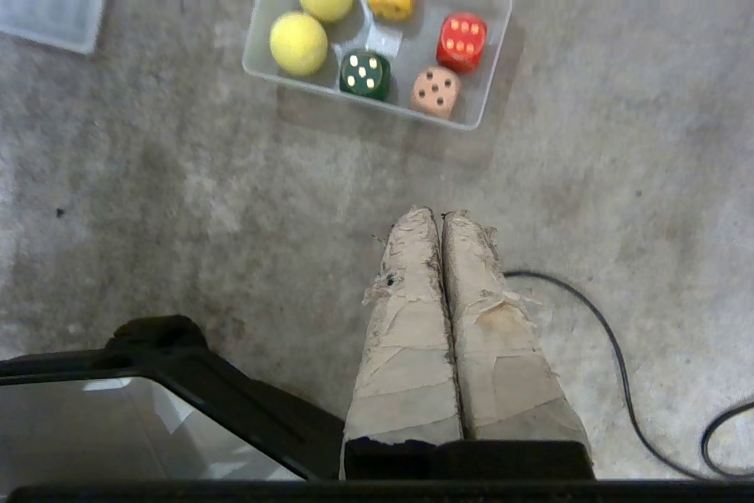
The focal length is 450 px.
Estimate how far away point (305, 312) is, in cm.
57.6
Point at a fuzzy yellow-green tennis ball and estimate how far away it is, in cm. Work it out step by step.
Position in the image: (297, 30)
Edges: (269, 44), (327, 44)
Size in pixels = 327 - 269 = 58 px
Actual size ≈ 6.2 cm
Distance = focal length · actual size / size in pixels = 450 · 6.2 / 58 = 48.1 cm
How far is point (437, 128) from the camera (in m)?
0.544
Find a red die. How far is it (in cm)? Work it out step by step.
Position in the image: (464, 28)
Edges: (440, 35), (483, 49)
Size in pixels = √((483 - 440)² + (49 - 35)²) = 45 px
Actual size ≈ 4.9 cm
Distance = focal length · actual size / size in pixels = 450 · 4.9 / 45 = 49.0 cm
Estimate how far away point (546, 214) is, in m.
0.545
